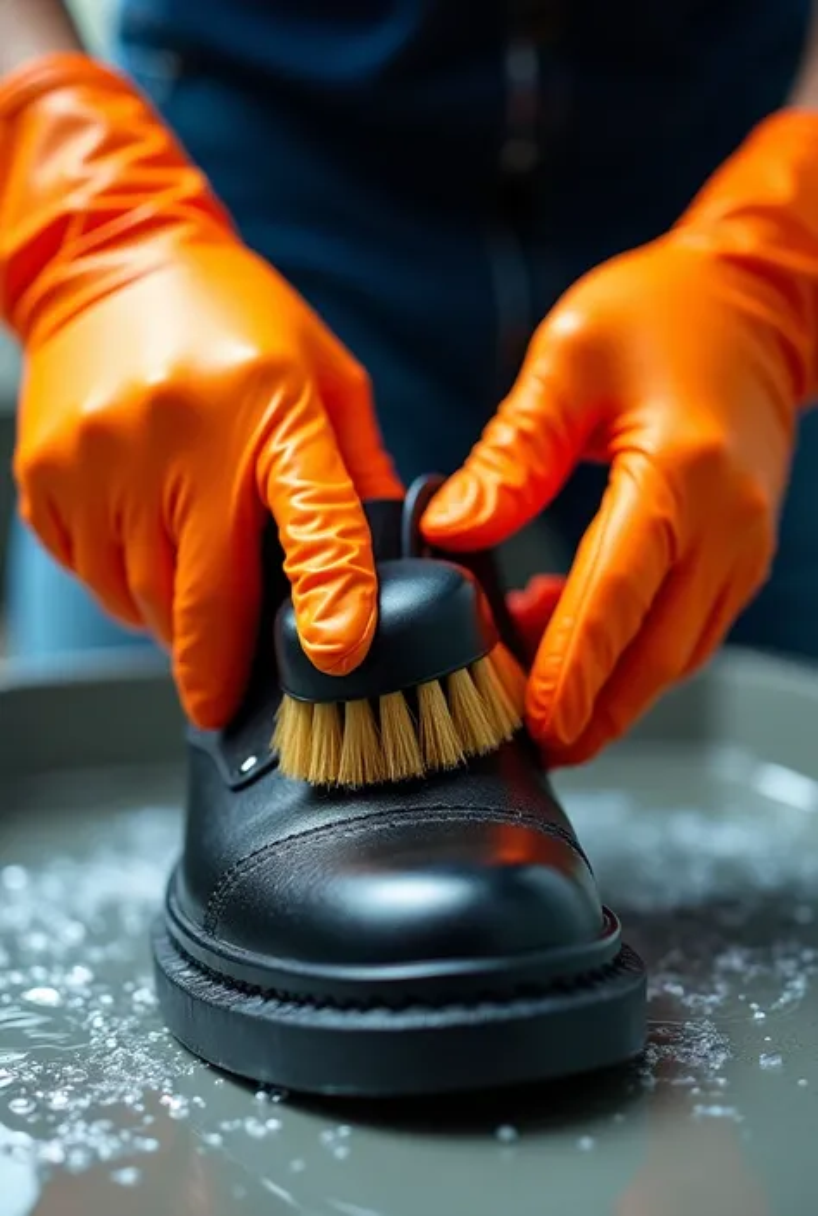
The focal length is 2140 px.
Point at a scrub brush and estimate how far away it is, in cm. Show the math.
Position in the image: (404, 671)
Endpoints: (339, 785), (480, 557)
Span in pixels = sqrt((480 - 339)**2 + (785 - 557)**2) = 268 px
Physical span ~ 6.6 cm
Depth = focal length * physical span / span in pixels = 2140 * 6.6 / 268 = 52.7 cm
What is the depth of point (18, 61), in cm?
68.2
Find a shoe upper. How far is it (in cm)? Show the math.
Position in the image: (383, 861)
Endpoints: (187, 847), (594, 882)
Span in pixels = sqrt((594 - 187)**2 + (882 - 847)**2) = 409 px
Physical span ~ 9.6 cm
Depth = focal length * physical span / span in pixels = 2140 * 9.6 / 409 = 50.2 cm
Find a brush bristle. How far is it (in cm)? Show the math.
Position in the image: (397, 732)
Endpoints: (280, 759), (523, 697)
Span in pixels = sqrt((523 - 280)**2 + (759 - 697)**2) = 251 px
Physical span ~ 6.2 cm
Depth = focal length * physical span / span in pixels = 2140 * 6.2 / 251 = 52.9 cm
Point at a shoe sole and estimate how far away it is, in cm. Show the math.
Position in the image: (404, 1032)
Endpoints: (169, 1025), (642, 1035)
Span in pixels = sqrt((642 - 169)**2 + (1035 - 1025)**2) = 473 px
Physical span ~ 10.4 cm
Depth = focal length * physical span / span in pixels = 2140 * 10.4 / 473 = 47.1 cm
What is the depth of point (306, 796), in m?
0.533
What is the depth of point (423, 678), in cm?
51.8
